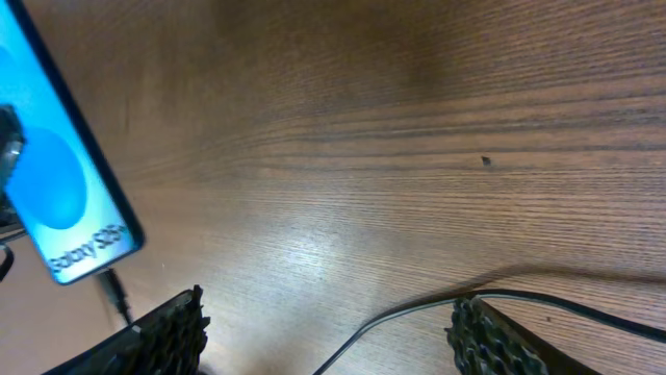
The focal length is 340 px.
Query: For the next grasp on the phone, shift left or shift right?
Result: left
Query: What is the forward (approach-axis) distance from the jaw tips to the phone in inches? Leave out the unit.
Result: 3.4
